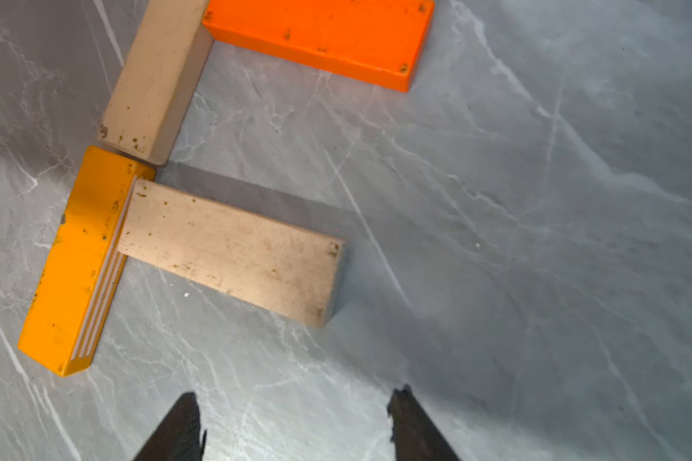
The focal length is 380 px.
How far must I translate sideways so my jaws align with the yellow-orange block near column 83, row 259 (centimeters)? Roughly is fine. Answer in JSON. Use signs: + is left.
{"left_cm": 9}

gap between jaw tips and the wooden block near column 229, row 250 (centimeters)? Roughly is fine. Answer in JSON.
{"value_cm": 6}

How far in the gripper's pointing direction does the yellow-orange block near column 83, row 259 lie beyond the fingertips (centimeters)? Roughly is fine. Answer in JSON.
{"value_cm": 7}

